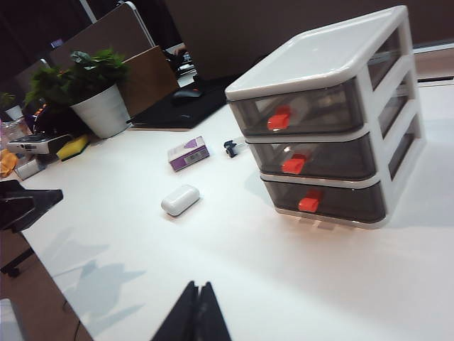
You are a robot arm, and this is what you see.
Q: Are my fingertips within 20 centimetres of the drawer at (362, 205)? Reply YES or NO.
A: NO
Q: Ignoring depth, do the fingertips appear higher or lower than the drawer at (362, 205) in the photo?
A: lower
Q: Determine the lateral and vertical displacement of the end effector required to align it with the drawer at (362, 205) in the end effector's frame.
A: 12.8 centimetres to the right, 10.6 centimetres down
